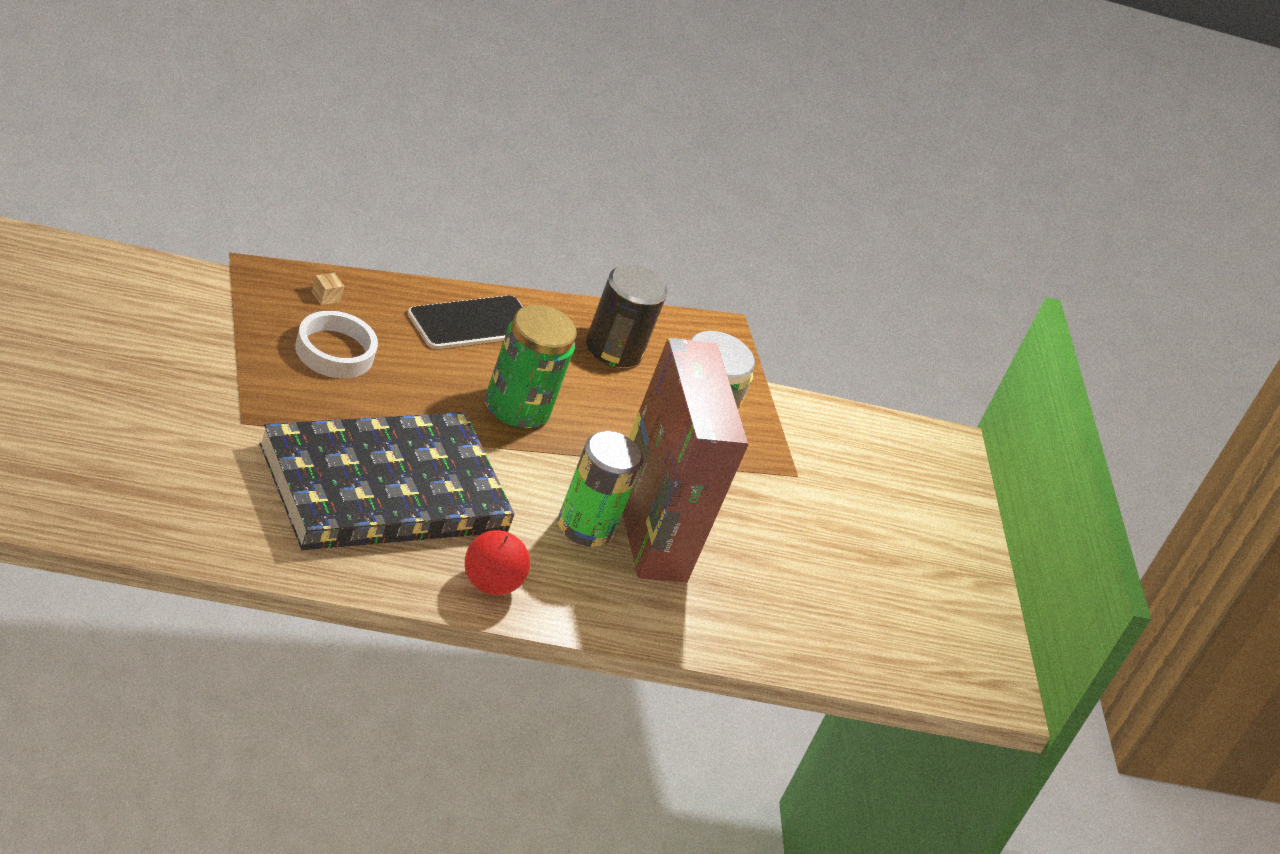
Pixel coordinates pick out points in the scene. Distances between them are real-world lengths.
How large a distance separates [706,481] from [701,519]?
0.058m

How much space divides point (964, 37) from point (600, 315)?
2.965 metres

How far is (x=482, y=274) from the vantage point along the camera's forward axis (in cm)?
408.2

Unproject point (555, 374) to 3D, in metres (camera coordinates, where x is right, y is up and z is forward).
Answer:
(-0.096, 0.060, 2.497)

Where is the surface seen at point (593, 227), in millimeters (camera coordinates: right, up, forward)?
(-91, 392, 4302)

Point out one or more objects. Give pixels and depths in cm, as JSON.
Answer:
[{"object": "can", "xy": [626, 316], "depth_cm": 263.0}, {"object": "jar", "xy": [531, 366], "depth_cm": 248.1}]

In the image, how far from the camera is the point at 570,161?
4.453 meters

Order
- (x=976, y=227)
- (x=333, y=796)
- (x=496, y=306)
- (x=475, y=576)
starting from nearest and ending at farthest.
(x=475, y=576) → (x=496, y=306) → (x=333, y=796) → (x=976, y=227)

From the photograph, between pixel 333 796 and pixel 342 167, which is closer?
pixel 333 796

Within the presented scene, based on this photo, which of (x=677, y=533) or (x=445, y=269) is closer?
(x=677, y=533)

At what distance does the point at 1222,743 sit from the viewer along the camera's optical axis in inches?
139.25

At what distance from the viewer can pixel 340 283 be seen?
2607 millimetres

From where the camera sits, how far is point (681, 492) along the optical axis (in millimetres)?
2337

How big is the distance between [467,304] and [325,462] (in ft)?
1.272

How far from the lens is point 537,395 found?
2510 mm

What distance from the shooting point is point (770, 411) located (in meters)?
2.712

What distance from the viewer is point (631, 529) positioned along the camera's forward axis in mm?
2455

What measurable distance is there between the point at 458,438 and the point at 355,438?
0.120 m
